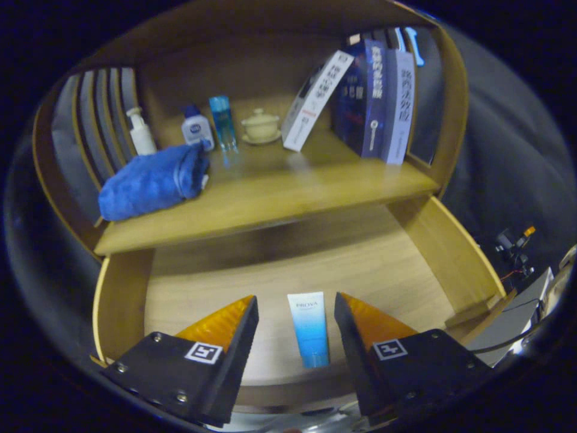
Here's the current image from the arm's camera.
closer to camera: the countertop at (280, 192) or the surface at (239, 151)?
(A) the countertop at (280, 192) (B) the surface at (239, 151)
(A)
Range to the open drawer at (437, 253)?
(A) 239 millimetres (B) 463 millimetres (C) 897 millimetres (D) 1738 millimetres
(A)
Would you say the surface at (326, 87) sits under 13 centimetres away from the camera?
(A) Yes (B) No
(B)
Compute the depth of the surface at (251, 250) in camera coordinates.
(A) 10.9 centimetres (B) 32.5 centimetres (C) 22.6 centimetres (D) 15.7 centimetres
(B)
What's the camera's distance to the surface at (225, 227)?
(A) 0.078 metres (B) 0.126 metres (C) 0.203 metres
(C)
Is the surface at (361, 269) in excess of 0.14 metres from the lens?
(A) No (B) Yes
(B)
